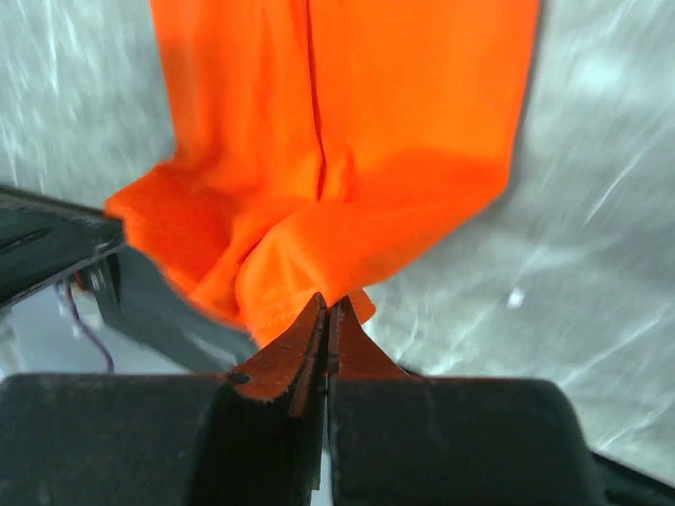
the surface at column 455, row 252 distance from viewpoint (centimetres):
20.8
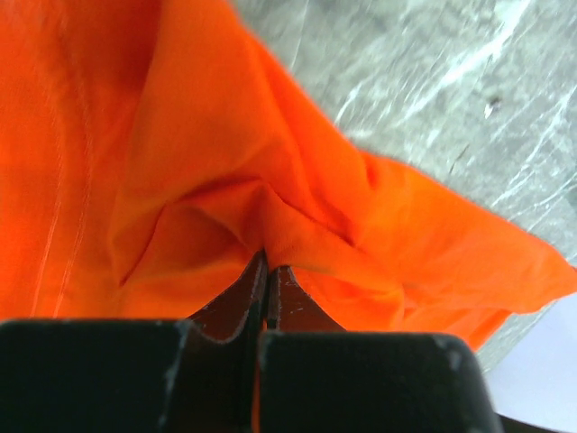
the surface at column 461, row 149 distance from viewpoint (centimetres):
22.6
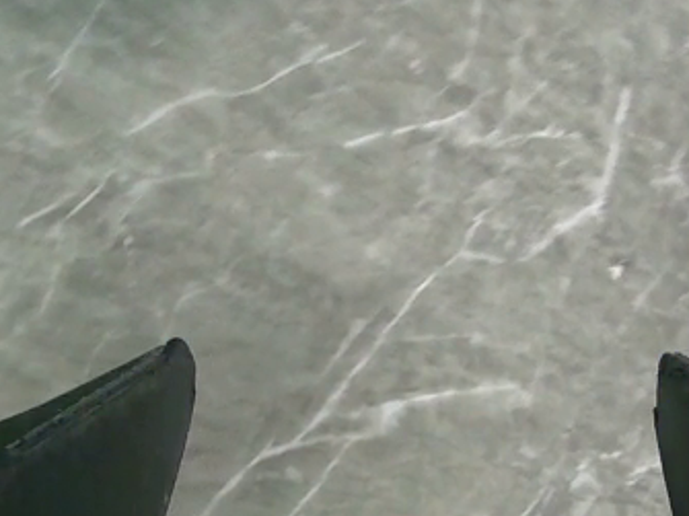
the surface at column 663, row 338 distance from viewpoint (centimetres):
49.3
